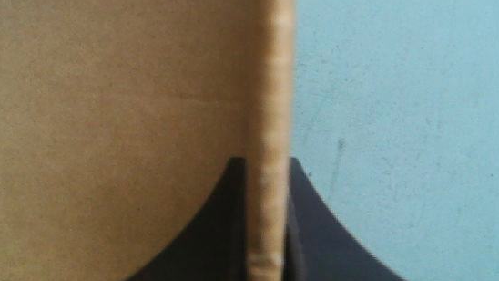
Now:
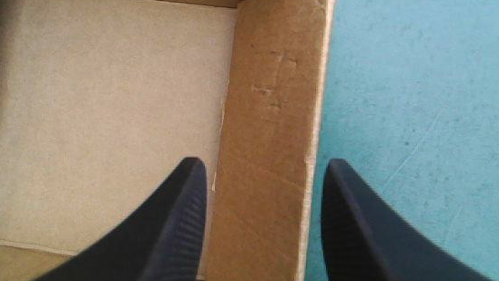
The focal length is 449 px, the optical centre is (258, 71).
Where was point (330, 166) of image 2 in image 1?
on the gripper
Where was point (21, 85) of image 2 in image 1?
out of view
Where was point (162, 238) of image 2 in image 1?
on the gripper
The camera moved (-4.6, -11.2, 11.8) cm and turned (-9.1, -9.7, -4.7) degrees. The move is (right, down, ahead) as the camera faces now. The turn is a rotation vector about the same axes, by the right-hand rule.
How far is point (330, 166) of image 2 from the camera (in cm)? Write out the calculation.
In image 1: it moves with the camera, so can't triangulate
Depth by eye ≈ 11.3 cm
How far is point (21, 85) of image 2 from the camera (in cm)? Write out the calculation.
In image 1: out of view, so can't triangulate
Depth by eye ≈ 30.9 cm
